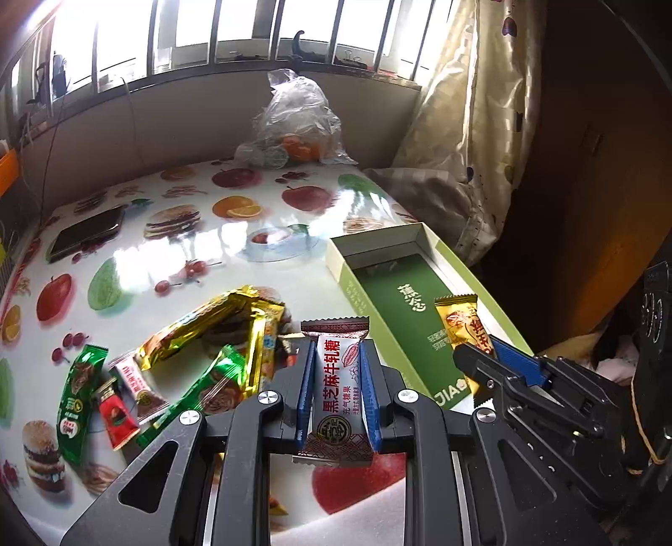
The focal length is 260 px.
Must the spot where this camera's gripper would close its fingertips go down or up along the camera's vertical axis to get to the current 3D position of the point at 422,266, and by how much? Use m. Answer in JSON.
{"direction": "up", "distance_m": 0.056}

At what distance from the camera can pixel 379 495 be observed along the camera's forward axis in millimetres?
148

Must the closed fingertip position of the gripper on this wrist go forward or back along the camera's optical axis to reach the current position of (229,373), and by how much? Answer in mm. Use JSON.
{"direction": "forward", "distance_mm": 63}

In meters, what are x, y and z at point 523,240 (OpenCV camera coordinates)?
(0.689, -0.154, 0.748)

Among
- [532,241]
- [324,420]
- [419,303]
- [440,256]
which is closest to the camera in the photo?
[324,420]

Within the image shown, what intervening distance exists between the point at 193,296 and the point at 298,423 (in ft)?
0.755

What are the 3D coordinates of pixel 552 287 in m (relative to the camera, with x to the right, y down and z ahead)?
(0.775, 0.020, 0.675)

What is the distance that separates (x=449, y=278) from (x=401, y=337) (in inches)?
4.87

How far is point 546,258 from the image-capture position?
0.677 metres

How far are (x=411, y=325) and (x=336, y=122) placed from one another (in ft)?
1.273

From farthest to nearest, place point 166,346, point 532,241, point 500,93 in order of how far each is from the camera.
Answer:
1. point 532,241
2. point 500,93
3. point 166,346

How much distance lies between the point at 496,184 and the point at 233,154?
66.7cm

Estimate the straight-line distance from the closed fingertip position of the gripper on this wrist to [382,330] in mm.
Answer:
105

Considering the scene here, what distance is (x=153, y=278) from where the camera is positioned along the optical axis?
9.99 inches

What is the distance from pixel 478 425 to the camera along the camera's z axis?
0.059 m

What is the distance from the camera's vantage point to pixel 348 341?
0.390 ft

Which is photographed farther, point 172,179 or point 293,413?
point 172,179

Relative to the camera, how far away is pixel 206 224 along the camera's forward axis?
1.087 ft

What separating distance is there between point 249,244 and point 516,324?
1.001 meters

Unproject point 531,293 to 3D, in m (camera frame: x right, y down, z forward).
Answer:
(0.740, 0.043, 0.763)

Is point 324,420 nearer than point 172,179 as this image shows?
Yes

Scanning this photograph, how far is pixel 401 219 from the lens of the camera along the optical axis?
0.408 m

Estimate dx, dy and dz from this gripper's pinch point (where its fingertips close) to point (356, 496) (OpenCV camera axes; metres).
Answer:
(0.018, 0.134, 0.020)

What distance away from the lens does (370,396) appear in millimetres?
81

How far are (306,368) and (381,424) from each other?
38mm

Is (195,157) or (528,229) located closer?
(195,157)

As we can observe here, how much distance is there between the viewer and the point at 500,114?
1.502 ft
